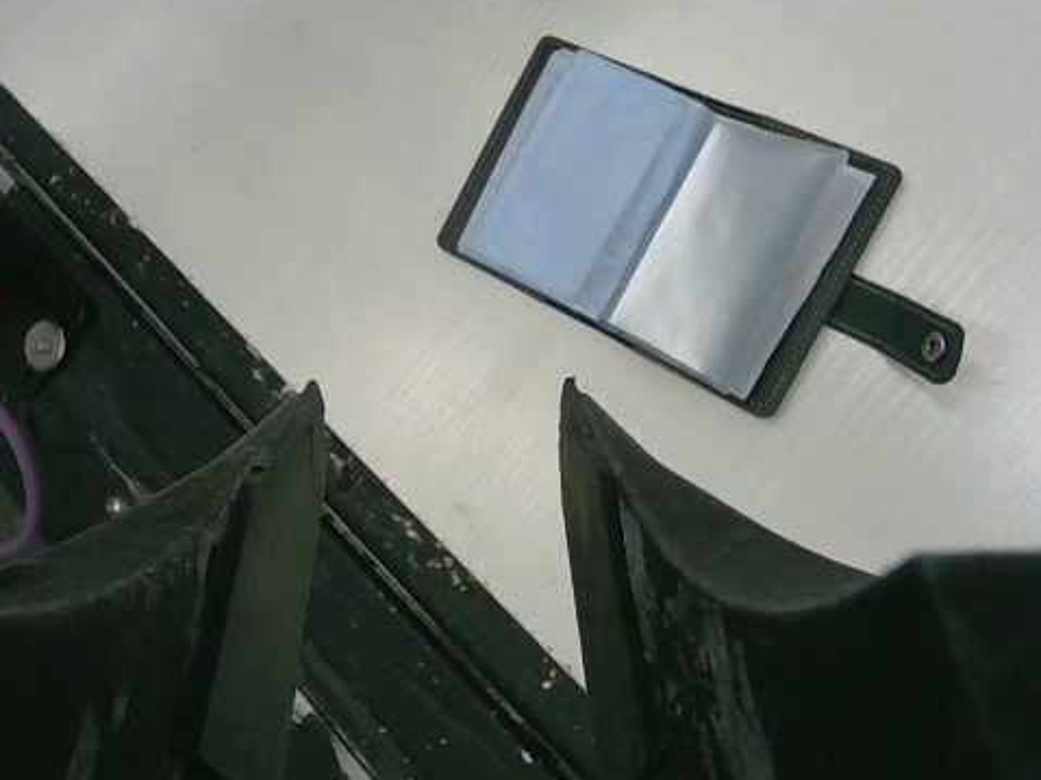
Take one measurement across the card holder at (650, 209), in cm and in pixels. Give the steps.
Actual size ≈ 20.2 cm
Opposite edges: (499, 123), (959, 359)
Size in the image = √((959 − 499)² + (359 − 123)²) = 517 px
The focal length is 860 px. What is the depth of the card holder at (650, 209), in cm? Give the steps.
Distance = focal length × actual size / size in the image = 860 × 20.2 / 517 = 33.6 cm
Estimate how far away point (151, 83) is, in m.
0.467
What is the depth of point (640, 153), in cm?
34.1
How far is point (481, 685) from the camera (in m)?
0.352
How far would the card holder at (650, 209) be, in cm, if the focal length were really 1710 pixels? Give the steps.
Distance = focal length × actual size / size in the image = 1710 × 20.2 / 517 = 66.8 cm
